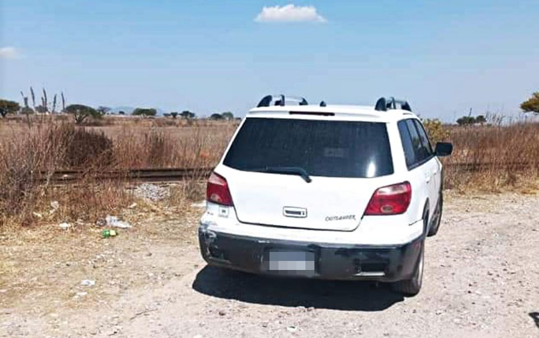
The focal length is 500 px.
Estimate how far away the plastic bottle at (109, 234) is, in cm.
681.6
